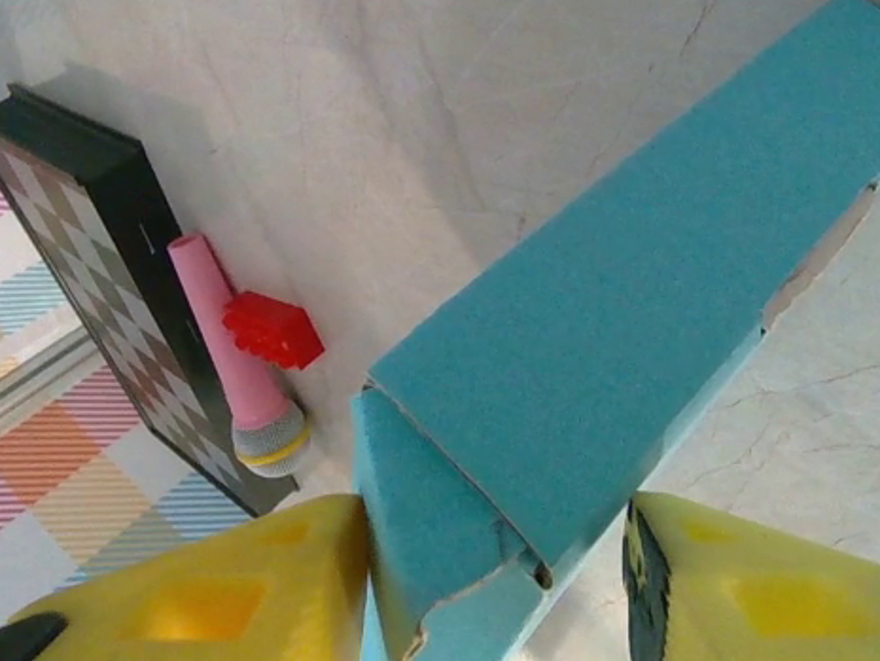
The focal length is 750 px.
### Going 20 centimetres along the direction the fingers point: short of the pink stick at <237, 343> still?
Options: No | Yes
Yes

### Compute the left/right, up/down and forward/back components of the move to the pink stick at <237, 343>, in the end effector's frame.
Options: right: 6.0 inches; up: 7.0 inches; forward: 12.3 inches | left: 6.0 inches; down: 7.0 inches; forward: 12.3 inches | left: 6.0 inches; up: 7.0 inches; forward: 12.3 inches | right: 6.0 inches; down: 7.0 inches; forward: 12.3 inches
left: 6.0 inches; down: 7.0 inches; forward: 12.3 inches

